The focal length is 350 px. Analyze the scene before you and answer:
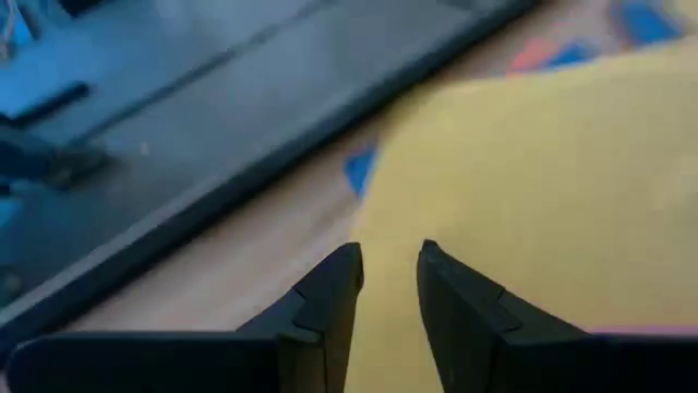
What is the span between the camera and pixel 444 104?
330 millimetres

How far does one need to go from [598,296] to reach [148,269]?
0.315 metres

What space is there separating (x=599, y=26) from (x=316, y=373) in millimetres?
457

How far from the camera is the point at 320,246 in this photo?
0.267 m

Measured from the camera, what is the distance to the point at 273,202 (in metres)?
0.297

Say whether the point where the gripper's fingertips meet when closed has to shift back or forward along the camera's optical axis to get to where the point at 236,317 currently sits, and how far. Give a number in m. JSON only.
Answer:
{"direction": "forward", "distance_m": 0.134}

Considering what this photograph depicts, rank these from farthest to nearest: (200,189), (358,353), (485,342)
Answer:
(200,189) → (358,353) → (485,342)

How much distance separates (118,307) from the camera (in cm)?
25.9

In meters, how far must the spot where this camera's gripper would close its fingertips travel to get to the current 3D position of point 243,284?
0.177

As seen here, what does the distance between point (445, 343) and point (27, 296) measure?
0.335 metres

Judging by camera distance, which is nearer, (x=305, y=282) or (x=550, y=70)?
(x=305, y=282)

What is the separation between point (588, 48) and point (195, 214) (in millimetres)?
406

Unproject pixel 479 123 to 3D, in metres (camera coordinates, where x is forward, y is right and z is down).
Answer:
(0.308, 0.111, -0.066)

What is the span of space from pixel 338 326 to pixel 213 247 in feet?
0.775

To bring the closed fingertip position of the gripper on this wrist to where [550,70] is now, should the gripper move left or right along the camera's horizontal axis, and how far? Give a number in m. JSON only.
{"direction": "right", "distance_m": 0.180}

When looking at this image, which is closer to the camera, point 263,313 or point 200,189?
point 263,313

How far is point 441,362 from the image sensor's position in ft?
0.279

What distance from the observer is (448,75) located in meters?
0.357

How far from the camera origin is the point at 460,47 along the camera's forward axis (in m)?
0.374

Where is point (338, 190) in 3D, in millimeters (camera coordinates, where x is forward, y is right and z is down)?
(295, -11, -8)

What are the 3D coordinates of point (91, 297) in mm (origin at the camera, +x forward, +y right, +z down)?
(273, -204, 76)

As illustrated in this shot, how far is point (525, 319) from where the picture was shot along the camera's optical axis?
6.2cm

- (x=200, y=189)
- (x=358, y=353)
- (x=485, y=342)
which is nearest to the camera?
(x=485, y=342)

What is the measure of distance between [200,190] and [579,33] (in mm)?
409

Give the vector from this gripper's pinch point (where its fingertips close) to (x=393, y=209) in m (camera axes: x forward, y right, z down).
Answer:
(0.168, 0.022, -0.012)

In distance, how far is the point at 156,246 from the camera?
289 millimetres

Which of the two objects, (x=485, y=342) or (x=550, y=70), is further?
(x=550, y=70)
